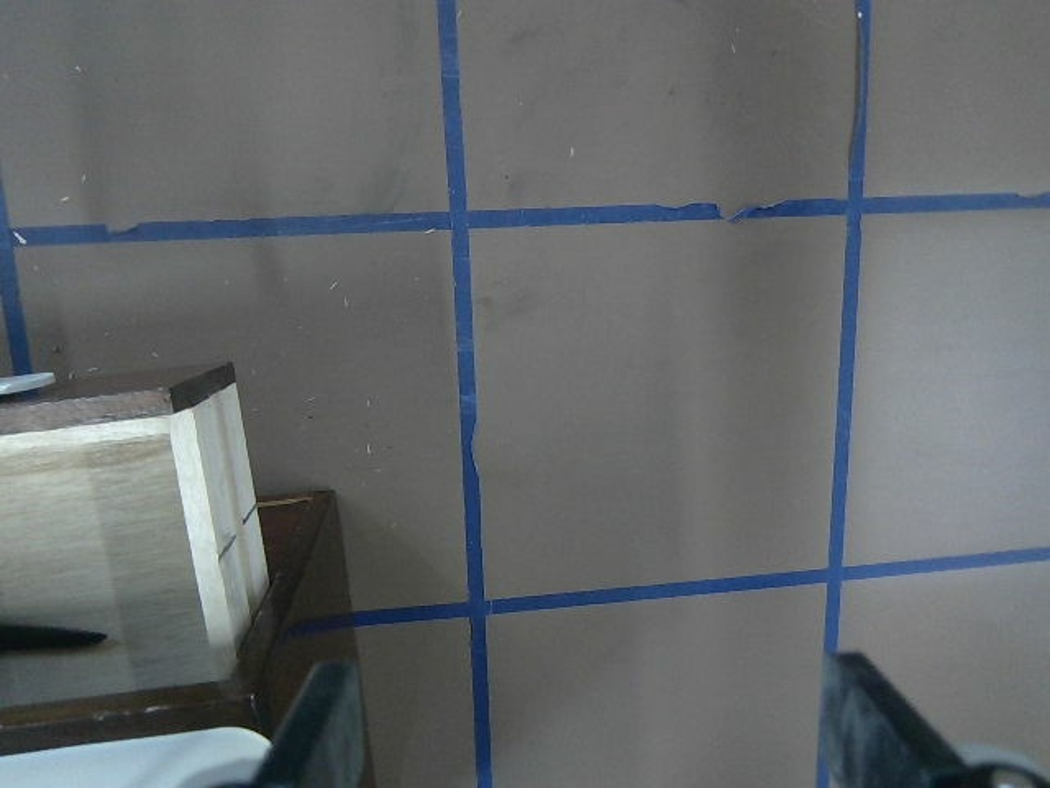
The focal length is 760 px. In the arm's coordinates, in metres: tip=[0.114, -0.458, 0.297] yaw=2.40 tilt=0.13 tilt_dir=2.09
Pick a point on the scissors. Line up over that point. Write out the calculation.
Scissors: pixel (17, 636)
Spot straight below the gripper: (488, 422)
Error right in the image ~ -0.210 m
Error up in the image ~ -0.059 m
Image right, in the arm's axes = (cos(yaw), sin(yaw)) = (cos(2.40), sin(2.40)) = (-0.737, 0.675)
Image up, in the arm's axes = (-sin(yaw), cos(yaw)) = (-0.675, -0.737)
Move = error right * image right + error up * image up = -0.210 * (-0.737, 0.675) + (-0.059) * (-0.675, -0.737) = (0.195, -0.098) m
Goal = tip + move = (0.114, -0.458) + (0.195, -0.098) = (0.309, -0.556) m
Length of the move = sqrt(0.195**2 + (-0.098)**2) = 0.218 m
Lined up before the move (within 0.02 m)? 0.218 >= 0.02, so no
